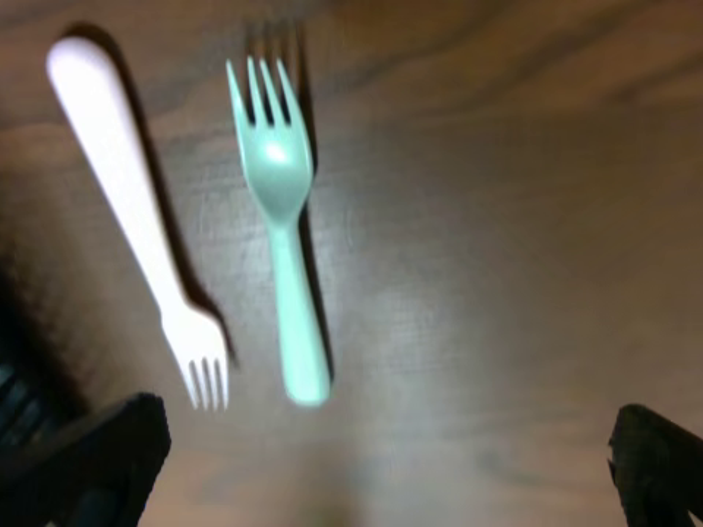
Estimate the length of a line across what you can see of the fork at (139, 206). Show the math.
Physical size ≈ 17.3 cm
Opposite edges: (68, 38), (225, 406)
Size in the image = √((225 − 68)² + (406 − 38)²) = 400 px
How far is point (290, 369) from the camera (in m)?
0.22
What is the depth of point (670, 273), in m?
0.19
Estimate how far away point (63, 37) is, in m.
0.15
